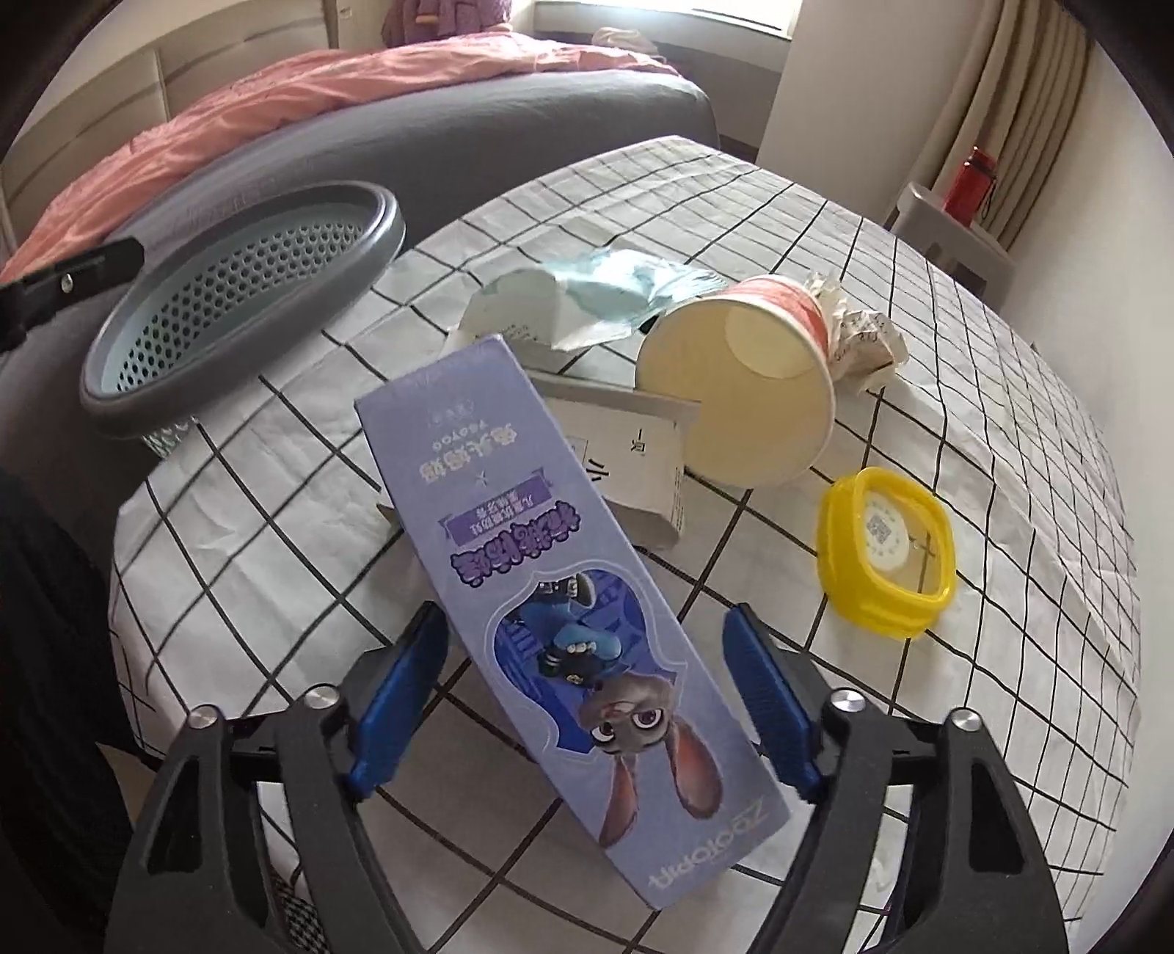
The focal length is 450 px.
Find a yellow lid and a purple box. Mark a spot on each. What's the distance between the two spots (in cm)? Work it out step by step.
Yellow lid: pixel (886, 538), depth ~ 15.3 cm
Purple box: pixel (544, 588), depth ~ 9.4 cm
Offset in the image plane ~ 13.0 cm
Depth offset = 15.3 - 9.4 = 5.9 cm
Straight-line distance = sqrt(offset in the image plane**2 + depth offset**2) = sqrt(13.0**2 + 5.9**2) = 14.3 cm
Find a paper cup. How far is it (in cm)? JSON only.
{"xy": [748, 349], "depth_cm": 13.0}
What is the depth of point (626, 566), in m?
0.097
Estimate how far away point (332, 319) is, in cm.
19.0
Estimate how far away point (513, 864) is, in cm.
9.5
